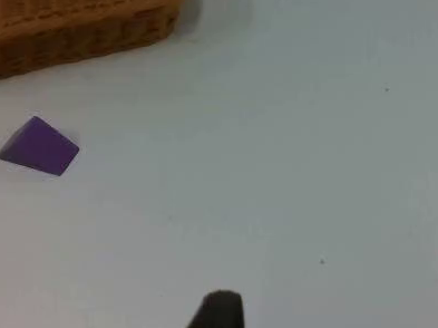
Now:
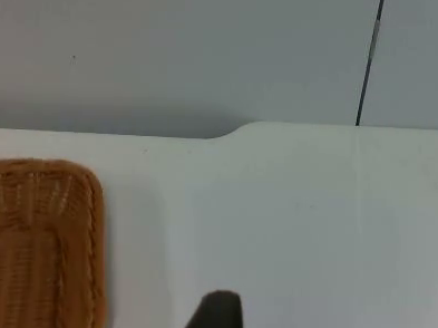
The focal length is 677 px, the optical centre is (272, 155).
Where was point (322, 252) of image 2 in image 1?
out of view
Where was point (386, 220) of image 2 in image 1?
out of view
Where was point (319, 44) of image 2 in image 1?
out of view
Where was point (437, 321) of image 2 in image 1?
out of view
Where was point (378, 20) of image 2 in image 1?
out of view
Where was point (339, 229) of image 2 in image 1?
out of view
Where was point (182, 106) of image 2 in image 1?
out of view
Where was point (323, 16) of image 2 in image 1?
out of view
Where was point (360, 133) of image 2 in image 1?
out of view
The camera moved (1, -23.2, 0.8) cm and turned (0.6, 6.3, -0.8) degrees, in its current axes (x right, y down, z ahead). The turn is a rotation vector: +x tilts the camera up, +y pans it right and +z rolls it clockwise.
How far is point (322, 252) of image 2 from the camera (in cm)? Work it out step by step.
In image 1: out of view, so can't triangulate
Depth by eye ≈ 63.4 cm
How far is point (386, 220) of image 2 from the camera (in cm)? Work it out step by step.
In image 1: out of view, so can't triangulate
Depth by eye ≈ 66.3 cm
